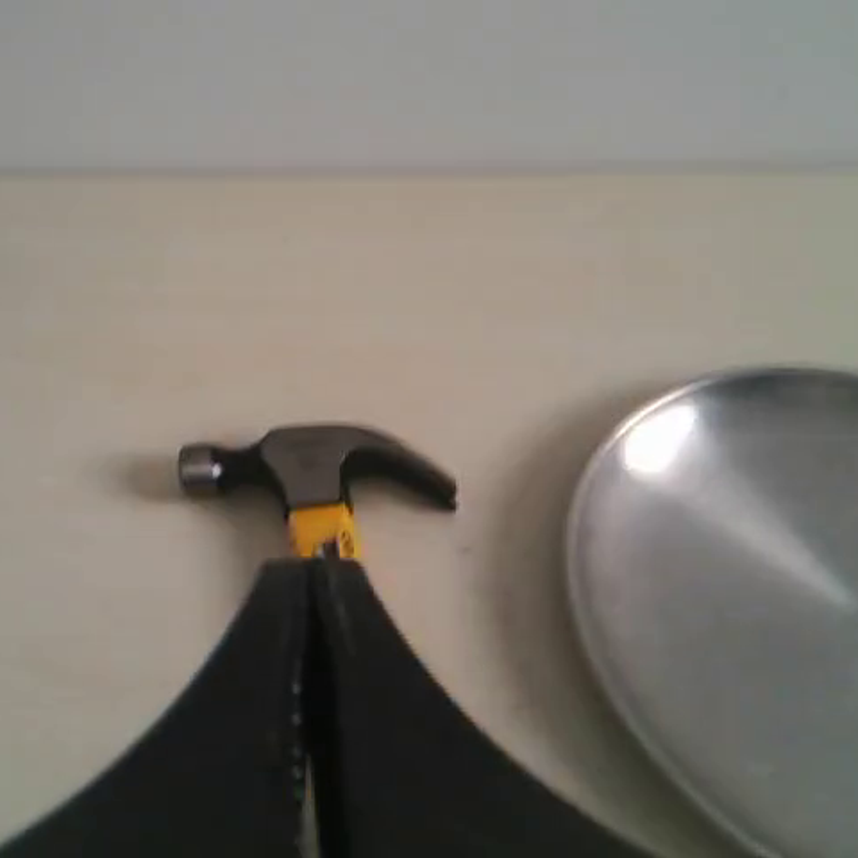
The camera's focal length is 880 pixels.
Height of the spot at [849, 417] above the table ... 0.6 inches.
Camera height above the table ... 12.0 inches.
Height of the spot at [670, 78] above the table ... 2.0 inches.
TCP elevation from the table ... 7.6 inches.
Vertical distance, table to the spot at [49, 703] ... 0.0 inches.
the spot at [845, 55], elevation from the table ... 2.4 inches.
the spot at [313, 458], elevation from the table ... 0.9 inches.
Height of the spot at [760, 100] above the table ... 1.4 inches.
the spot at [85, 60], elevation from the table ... 2.7 inches.
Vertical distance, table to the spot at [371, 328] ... 0.0 inches.
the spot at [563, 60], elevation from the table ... 2.5 inches.
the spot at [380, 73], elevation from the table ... 2.3 inches.
